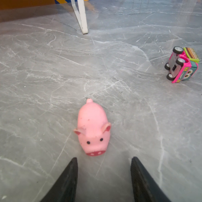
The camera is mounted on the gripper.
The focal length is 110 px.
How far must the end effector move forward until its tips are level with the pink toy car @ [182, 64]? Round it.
About 3 inches
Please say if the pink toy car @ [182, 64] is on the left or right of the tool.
Right
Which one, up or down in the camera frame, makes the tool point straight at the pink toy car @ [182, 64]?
Up
